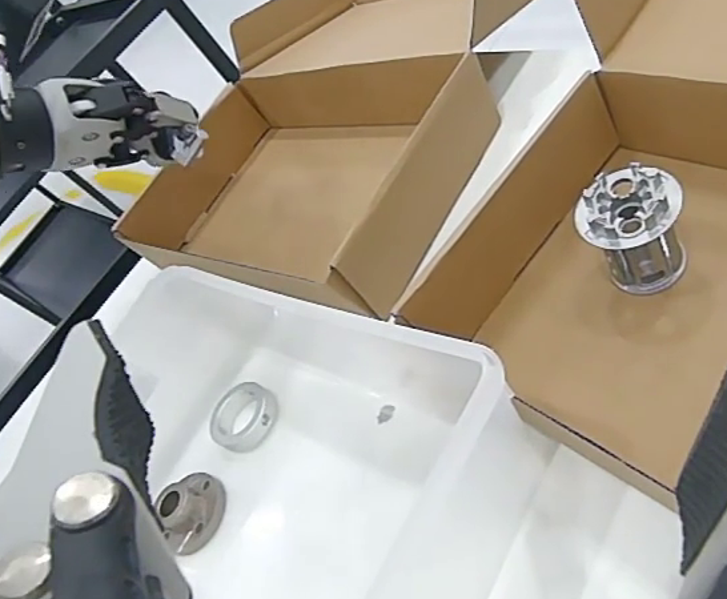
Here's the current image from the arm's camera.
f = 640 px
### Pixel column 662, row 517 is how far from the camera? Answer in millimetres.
289 millimetres

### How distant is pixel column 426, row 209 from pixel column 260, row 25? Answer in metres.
0.360 metres

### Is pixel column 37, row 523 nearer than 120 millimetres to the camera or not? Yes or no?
yes

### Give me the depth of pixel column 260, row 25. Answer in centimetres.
68.9 centimetres

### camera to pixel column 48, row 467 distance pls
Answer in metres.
0.092 metres

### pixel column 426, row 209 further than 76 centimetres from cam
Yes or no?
no

